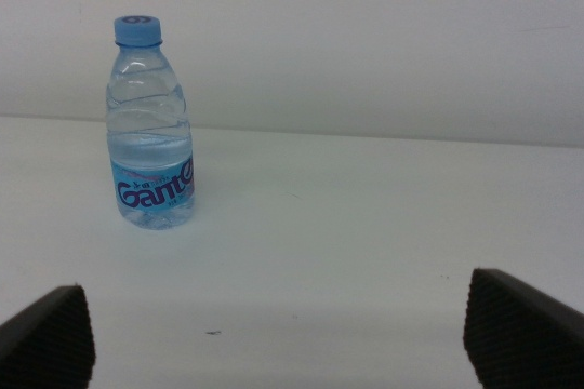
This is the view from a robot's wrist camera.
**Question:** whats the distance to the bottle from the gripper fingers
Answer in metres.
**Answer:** 0.276 m.

